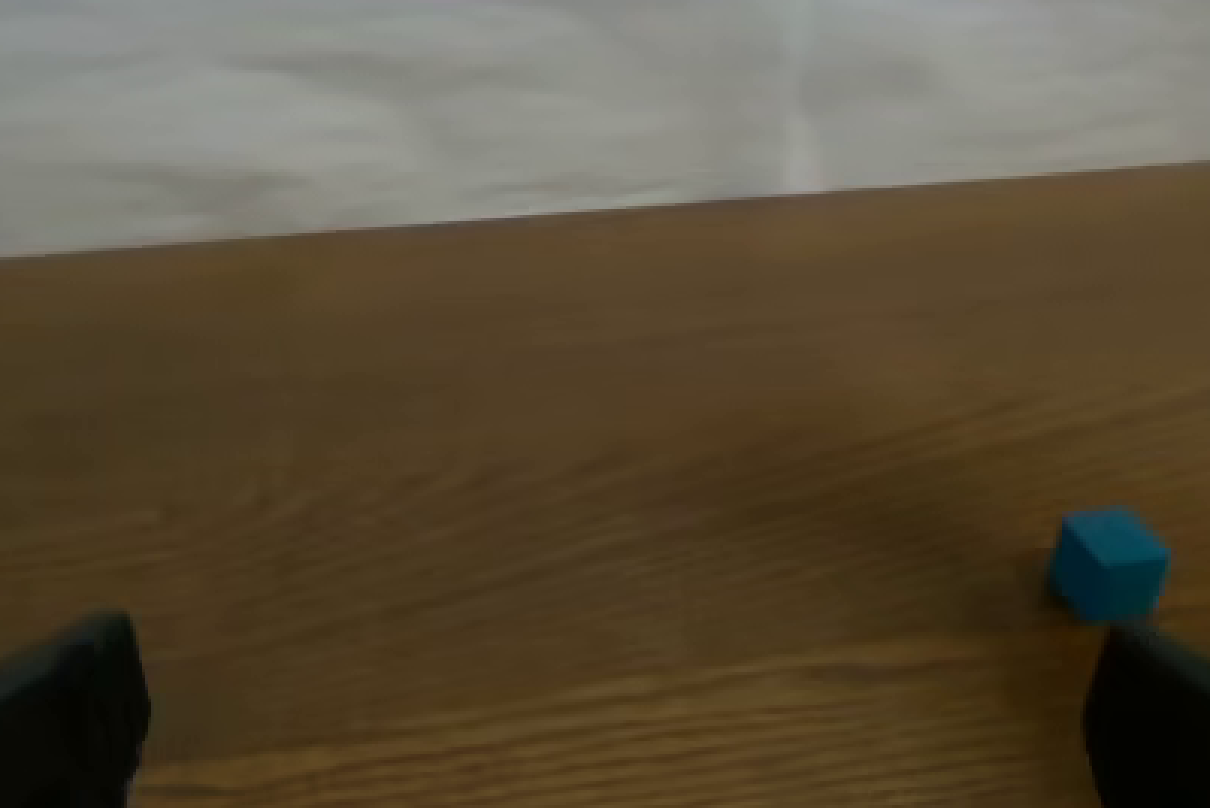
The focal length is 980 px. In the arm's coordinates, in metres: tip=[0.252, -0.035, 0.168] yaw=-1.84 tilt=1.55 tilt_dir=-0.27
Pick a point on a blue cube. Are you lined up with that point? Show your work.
Blue cube: pixel (1111, 564)
Spot straight below the gripper: below the picture
Gap right in the picture ≈ 0.157 m
Gap up in the picture ≈ 0.190 m
Picture right, in the arm's axes = (cos(yaw), sin(yaw)) = (cos(-1.84), sin(-1.84)) = (-0.266, -0.964)
Picture up, in the arm's axes = (-sin(yaw), cos(yaw)) = (0.964, -0.266)
Move = gap right × picture right + gap up × picture up = 0.157 × (-0.266, -0.964) + 0.190 × (0.964, -0.266) = (0.141, -0.202) m
Goal = tip + move = (0.252, -0.035) + (0.141, -0.202) = (0.393, -0.237) m
Length of the move = √(0.141² + (-0.202)²) = 0.246 m
Lined up (within 0.02 m)? 0.246 ≥ 0.02, so no
